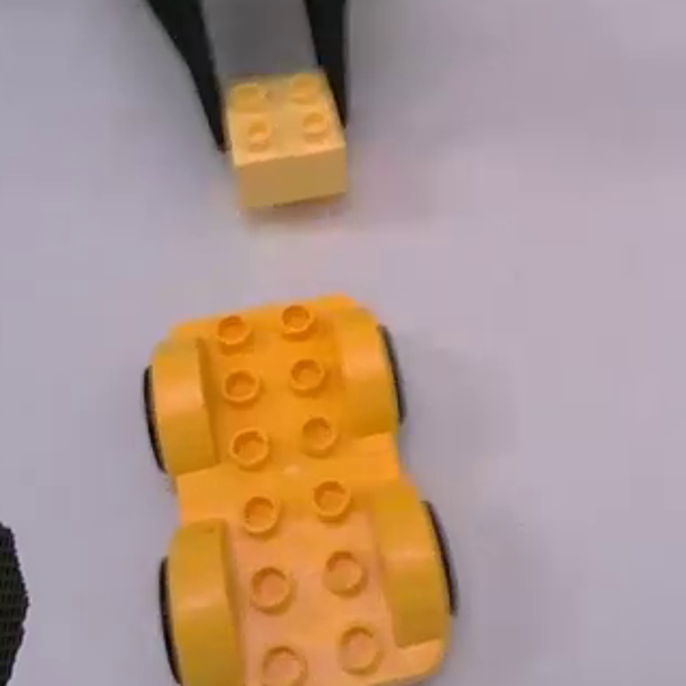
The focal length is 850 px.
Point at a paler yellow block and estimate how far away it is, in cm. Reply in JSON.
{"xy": [282, 127], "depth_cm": 24.7}
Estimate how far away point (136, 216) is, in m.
0.260
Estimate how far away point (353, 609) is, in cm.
17.7
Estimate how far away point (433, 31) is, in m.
0.318
